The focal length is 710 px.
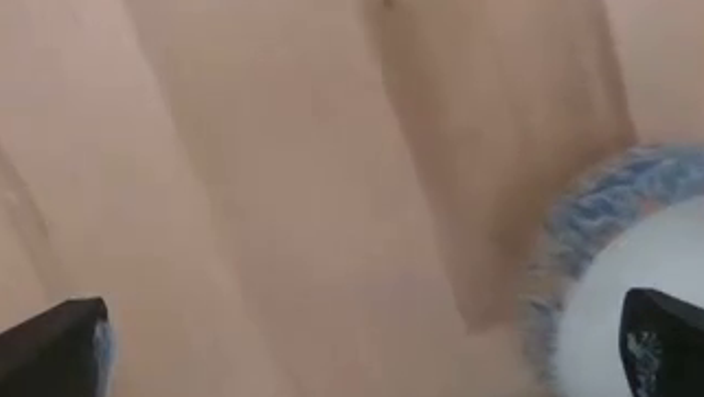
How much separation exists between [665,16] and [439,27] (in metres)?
0.044

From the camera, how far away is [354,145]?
15.2cm

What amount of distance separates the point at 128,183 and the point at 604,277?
100 millimetres

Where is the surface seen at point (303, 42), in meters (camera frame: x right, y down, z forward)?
(-0.010, -0.032, 0.146)

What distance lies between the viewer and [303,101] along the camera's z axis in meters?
0.149

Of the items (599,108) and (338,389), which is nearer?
(599,108)

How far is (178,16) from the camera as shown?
145 mm

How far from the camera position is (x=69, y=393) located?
0.089 metres

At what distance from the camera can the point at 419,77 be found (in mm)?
148

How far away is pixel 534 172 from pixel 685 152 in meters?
0.029

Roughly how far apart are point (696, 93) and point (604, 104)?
1.8cm

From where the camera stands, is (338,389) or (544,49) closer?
(544,49)

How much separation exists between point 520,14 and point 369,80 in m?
0.033

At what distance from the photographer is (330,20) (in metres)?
0.144

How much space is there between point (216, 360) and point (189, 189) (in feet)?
0.141

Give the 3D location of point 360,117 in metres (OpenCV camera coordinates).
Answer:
(0.002, -0.017, 0.150)

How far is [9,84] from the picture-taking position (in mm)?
150

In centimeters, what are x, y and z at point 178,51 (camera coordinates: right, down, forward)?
(-3.6, -3.1, 14.7)

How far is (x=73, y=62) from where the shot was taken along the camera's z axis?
0.485ft

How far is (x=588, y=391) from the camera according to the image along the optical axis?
0.461ft

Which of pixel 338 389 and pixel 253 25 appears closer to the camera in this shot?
pixel 253 25
